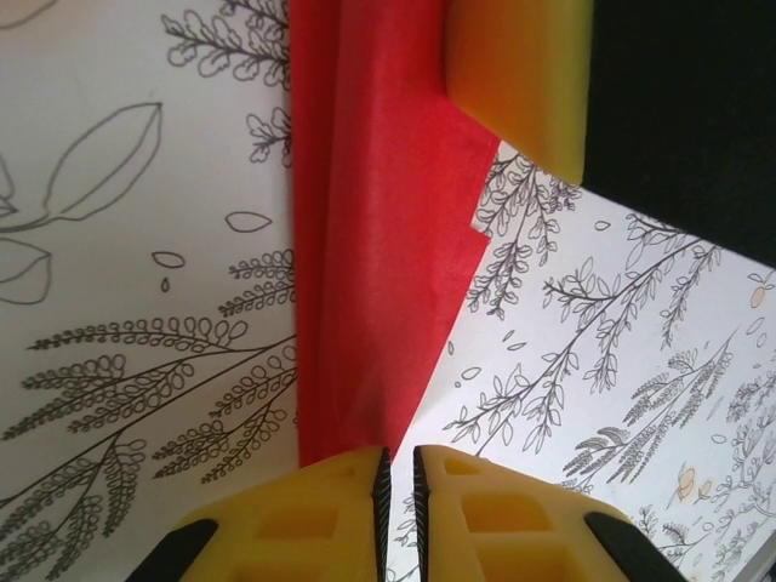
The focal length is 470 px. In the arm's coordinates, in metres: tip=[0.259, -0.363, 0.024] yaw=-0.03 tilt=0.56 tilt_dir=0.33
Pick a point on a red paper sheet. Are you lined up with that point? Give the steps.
Red paper sheet: pixel (392, 163)
Going straight down, the gripper lands at: (386, 449)
Error right in the picture ≈ 0.001 m
Error up in the picture ≈ 0.058 m
Picture right, in the arm's axes = (cos(yaw), sin(yaw)) = (cos(-0.03), sin(-0.03)) = (1.000, -0.030)
Picture up, in the arm's axes = (-sin(yaw), cos(yaw)) = (0.030, 1.000)
Move = error right * picture right + error up * picture up = 0.001 * (1.000, -0.030) + 0.058 * (0.030, 1.000) = (0.003, 0.058) m
Goal = tip + move = (0.259, -0.363) + (0.003, 0.058) = (0.262, -0.305) m
Distance to move = sqrt(0.003^2 + 0.058^2) = 0.058 m
Lined up (within 0.02 m)? 0.058 >= 0.02, so no
